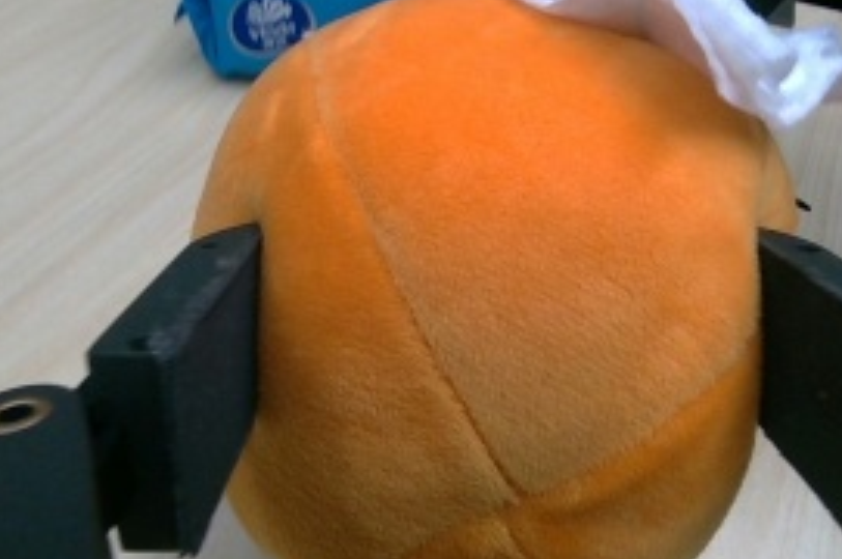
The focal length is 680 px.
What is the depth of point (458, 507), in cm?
7.3
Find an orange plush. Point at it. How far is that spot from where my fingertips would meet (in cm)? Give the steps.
Where the fingertips would meet: pixel (495, 265), depth ≈ 11.4 cm
Orange plush: pixel (504, 181), depth ≈ 7.7 cm
Ahead = object depth - fingertip depth = 7.7 - 11.4 = -3.7 cm
Right of the fingertips ≈ -0.2 cm
Down from the fingertips ≈ -1.2 cm
Total distance = sqrt(ahead^2 + right^2 + down^2) = sqrt((-3.7)^2 + (-0.2)^2 + (-1.2)^2) = 3.9 cm
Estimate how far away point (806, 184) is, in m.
0.276
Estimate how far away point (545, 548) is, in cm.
7.3
